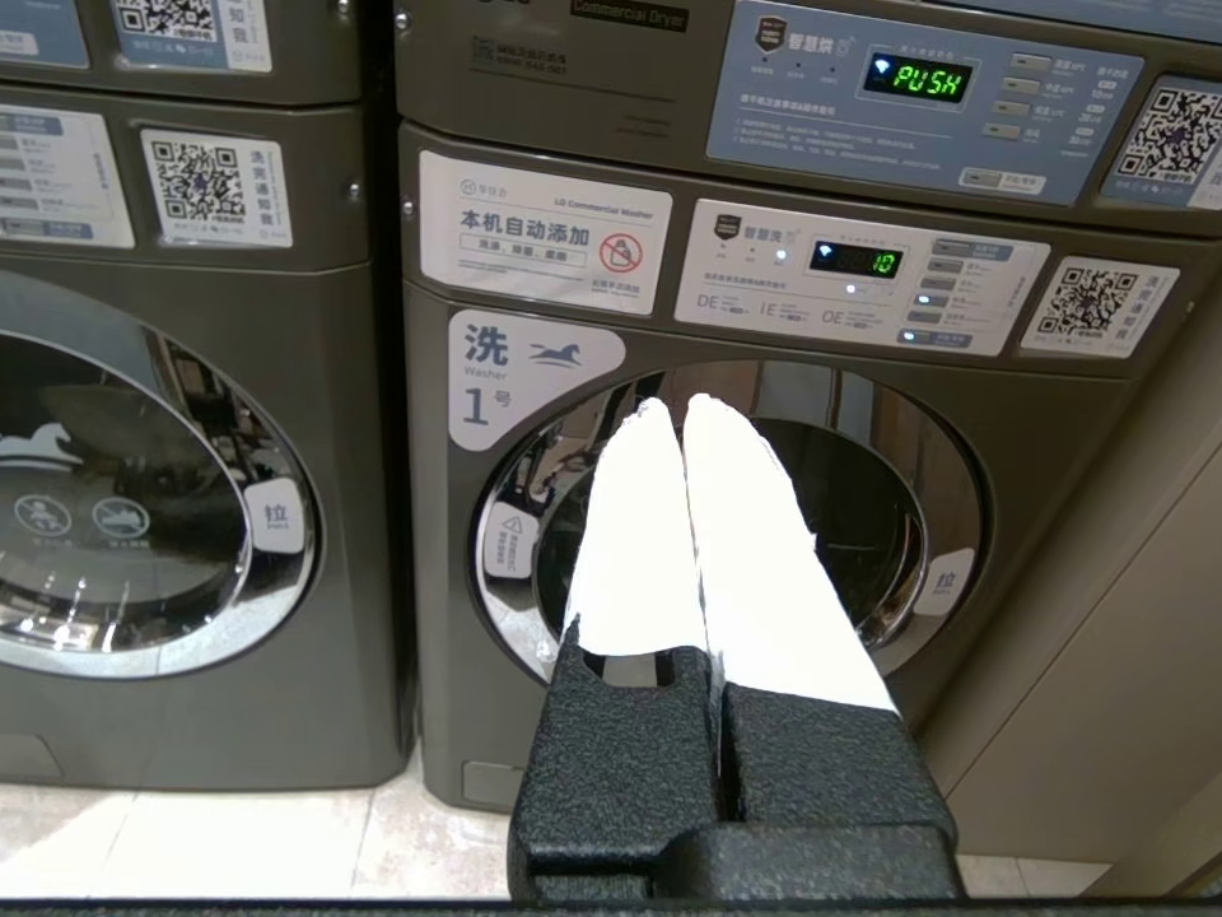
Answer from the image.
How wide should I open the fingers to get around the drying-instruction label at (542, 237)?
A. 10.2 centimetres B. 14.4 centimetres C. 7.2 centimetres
A
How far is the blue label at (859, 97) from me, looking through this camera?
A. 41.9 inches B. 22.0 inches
B
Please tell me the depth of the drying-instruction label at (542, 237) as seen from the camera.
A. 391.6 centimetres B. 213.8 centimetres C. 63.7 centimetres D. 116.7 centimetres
C
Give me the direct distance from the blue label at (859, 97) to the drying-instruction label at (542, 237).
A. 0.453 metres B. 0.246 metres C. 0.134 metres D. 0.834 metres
B
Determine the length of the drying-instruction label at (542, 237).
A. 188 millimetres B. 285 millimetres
A
